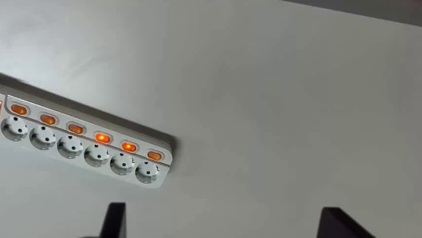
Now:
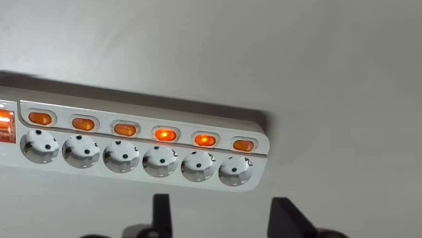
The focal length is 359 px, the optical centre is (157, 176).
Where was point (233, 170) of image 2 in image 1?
[147, 172]
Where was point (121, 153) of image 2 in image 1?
[70, 145]
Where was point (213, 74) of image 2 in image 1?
[142, 104]
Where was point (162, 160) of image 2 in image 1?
[98, 156]
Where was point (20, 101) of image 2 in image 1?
[7, 95]
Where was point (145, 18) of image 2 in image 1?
[102, 60]
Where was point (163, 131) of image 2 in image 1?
[101, 135]
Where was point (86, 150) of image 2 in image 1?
[47, 138]
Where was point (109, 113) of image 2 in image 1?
[67, 116]
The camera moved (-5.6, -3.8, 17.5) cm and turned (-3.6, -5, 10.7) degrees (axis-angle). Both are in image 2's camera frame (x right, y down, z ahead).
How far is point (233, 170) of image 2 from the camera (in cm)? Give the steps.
Same point in image 1: (147, 172)
Lens distortion: small
With the camera's turn undone = (147, 172) rotated by (3.6, 5, -10.7) degrees = (176, 149)
Disparity in x = 176 − 233 = -57 px
Pixels from centre = 176 − 157 = 19 px
Depth = (focal length × move right − pixels from centre × move ahead) / disparity = (359 × (-5.6) − 19 × 17.5) / (-57) = (-2010.4 − 332.5) / (-57) = -2342.9 / (-57) = 41.1 cm
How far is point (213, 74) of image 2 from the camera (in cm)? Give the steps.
Same point in image 1: (142, 104)
Lens distortion: small
With the camera's turn undone = (142, 104) rotated by (3.6, 5, -10.7) degrees = (158, 82)
Disparity in x = 158 − 213 = -55 px
Pixels from centre = 158 − 157 = 1 px
Depth = (focal length × move right − pixels from centre × move ahead) / disparity = (359 × (-5.6) − 1 × 17.5) / (-55) = (-2010.4 − 17.5) / (-55) = -2027.9 / (-55) = 36.9 cm
